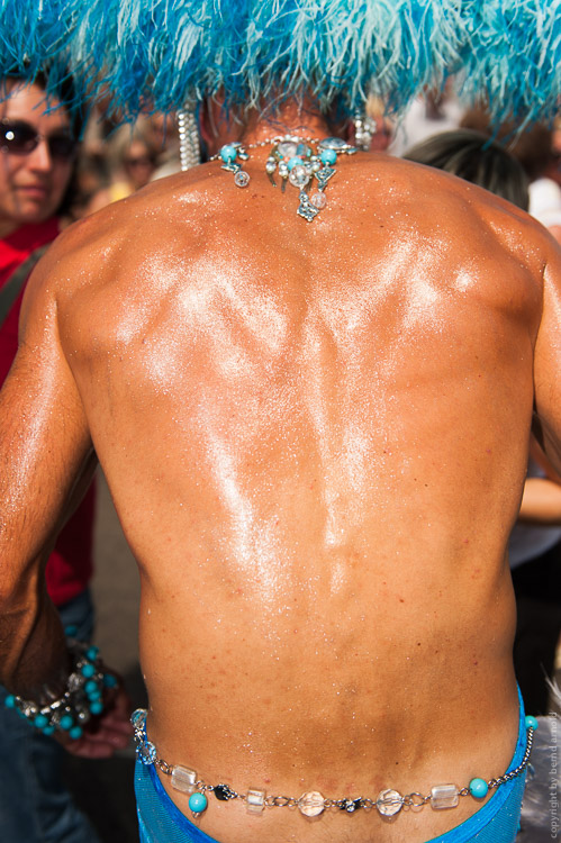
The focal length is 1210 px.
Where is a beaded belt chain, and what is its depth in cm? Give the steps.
Location: (316, 799)
Edges: (137, 755), (515, 776)
Size in pixels = √((515 - 137)² + (776 - 755)²) = 379 px
Physical size ≈ 32.6 cm
Depth = focal length · physical size / size in pixels = 1210 · 32.6 / 379 = 104.1 cm
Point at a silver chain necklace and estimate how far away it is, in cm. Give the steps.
Location: (291, 165)
Edges: (209, 159), (336, 171)
Size in pixels = √((336 - 209)² + (171 - 159)²) = 128 px
Physical size ≈ 11.8 cm
Depth = focal length · physical size / size in pixels = 1210 · 11.8 / 128 = 111.5 cm
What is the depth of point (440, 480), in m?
1.035
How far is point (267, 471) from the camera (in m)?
1.026
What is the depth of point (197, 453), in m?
1.033
